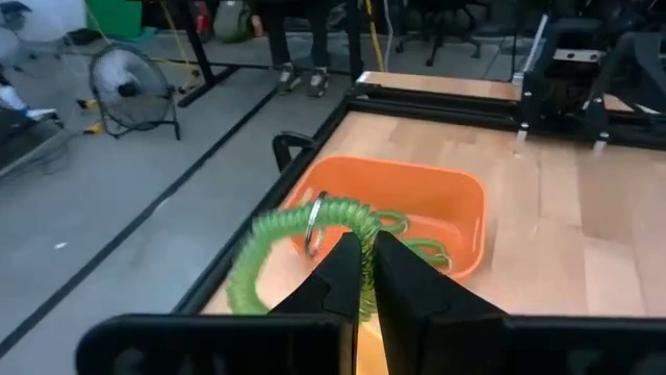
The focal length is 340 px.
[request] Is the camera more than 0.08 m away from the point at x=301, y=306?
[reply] No
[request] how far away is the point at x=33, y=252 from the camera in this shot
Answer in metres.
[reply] Roughly 1.665 m
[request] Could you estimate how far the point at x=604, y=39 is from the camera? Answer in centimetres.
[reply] Roughly 34.4 cm
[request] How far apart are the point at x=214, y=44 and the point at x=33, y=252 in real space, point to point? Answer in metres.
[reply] Roughly 2.850 m
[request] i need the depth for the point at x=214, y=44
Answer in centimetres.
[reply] Roughly 374.2 cm
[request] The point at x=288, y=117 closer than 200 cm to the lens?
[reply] No
